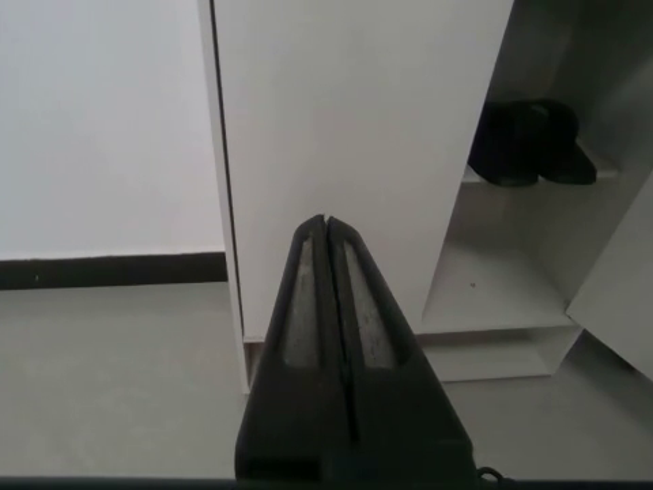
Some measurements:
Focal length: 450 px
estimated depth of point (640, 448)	68.8 centimetres
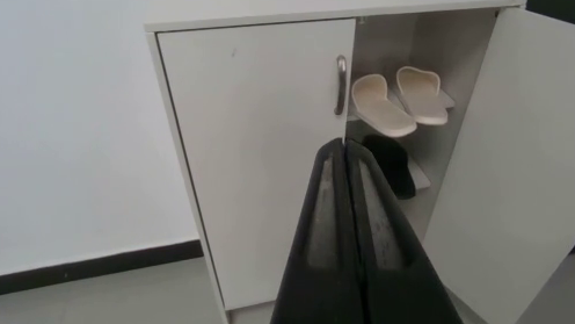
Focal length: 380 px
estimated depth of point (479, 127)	63.3 centimetres
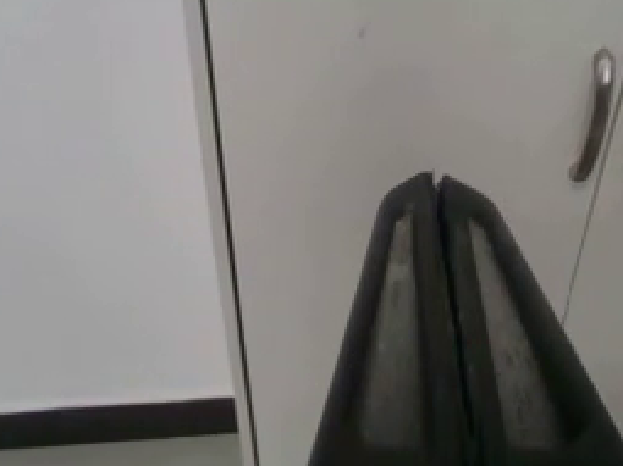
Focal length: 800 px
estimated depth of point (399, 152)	47.0 centimetres
